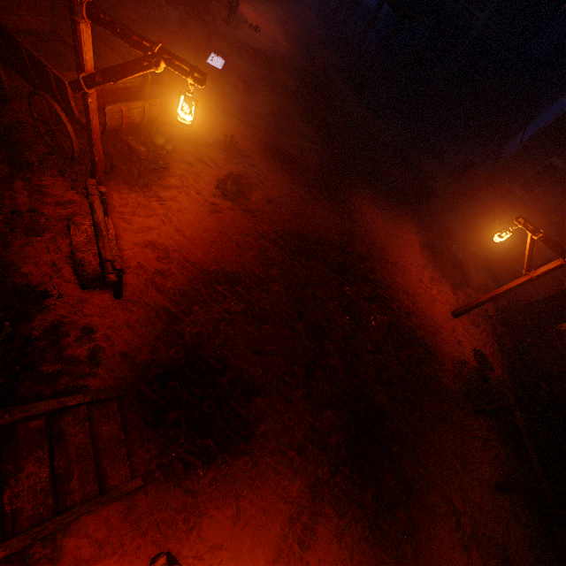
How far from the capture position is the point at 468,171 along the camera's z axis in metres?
12.1

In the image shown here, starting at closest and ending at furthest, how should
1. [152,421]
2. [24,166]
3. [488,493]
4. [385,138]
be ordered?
[152,421] < [24,166] < [488,493] < [385,138]

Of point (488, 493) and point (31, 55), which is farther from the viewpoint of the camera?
point (488, 493)

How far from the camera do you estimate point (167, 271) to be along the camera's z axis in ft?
17.5

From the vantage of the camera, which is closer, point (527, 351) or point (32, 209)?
point (32, 209)

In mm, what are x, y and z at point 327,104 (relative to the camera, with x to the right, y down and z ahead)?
(2055, -8201, 13023)

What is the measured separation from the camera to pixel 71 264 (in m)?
4.67

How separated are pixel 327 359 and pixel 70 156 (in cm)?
644

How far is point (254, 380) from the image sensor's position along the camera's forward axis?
4.97 m

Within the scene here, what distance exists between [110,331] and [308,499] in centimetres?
402

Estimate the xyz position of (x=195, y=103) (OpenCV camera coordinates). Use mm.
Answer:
(-1175, -2402, 3777)

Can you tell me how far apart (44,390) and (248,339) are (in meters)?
2.97

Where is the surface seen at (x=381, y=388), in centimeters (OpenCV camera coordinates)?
(210, 225, 604)

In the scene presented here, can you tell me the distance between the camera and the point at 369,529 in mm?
4527

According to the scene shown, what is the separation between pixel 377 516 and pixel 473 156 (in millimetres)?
20531

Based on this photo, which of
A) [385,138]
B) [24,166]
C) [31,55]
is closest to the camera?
[31,55]

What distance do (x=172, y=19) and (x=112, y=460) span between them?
514 inches

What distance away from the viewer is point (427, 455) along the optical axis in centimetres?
568

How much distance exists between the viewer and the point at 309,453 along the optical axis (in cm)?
474

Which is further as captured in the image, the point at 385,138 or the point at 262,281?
the point at 385,138

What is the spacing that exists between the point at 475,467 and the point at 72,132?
1028 cm

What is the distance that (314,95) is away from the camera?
508 inches

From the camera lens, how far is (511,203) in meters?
11.7
